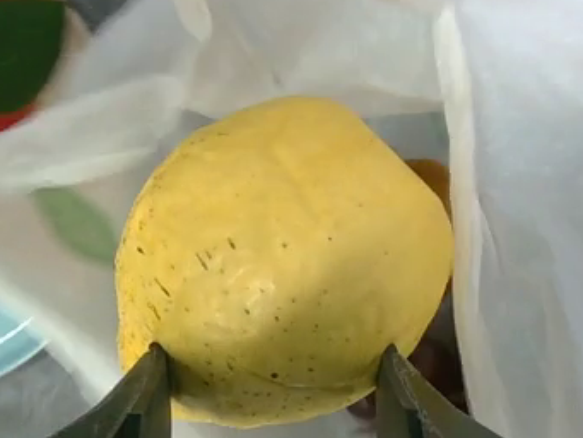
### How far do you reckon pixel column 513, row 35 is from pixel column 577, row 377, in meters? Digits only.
0.143

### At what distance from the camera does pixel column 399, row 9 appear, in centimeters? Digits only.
27.8

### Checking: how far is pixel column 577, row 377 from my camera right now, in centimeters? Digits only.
27.5

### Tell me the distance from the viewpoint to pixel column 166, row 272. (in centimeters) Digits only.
13.3

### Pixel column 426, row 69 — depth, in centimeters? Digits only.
27.7

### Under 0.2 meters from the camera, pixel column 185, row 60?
no

